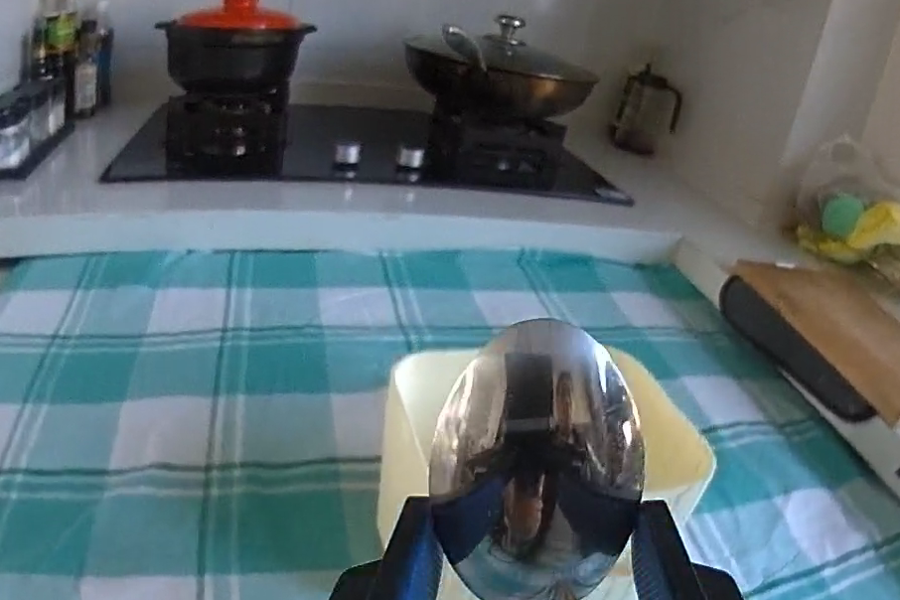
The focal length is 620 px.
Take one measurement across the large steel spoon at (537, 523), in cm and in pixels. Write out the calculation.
Real span ≈ 4.0 cm
Edges: (427, 488), (623, 551)
Apparent span = √((623 - 427)² + (551 - 488)²) = 206 px
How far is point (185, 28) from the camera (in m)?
0.66
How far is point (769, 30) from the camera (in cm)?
92.9
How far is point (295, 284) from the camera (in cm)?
61.0
